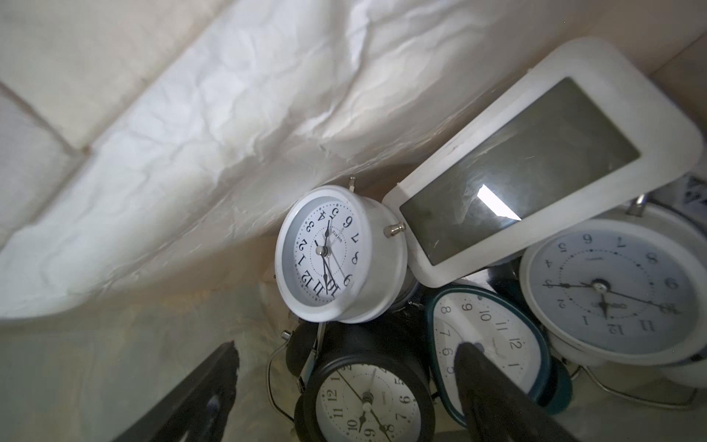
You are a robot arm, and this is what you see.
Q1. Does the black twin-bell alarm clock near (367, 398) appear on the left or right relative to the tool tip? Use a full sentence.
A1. The black twin-bell alarm clock near (367, 398) lies to the gripper's right.

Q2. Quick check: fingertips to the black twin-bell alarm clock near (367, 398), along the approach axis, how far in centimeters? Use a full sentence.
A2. The forward distance from the fingertips along the gripper's axis to the black twin-bell alarm clock near (367, 398) is 3 cm.

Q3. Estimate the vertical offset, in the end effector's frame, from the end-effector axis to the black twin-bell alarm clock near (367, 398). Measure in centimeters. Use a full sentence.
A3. Measured in the wrist cam image, the black twin-bell alarm clock near (367, 398)'s vertical distance from the end effector's aim line is 8 cm down.

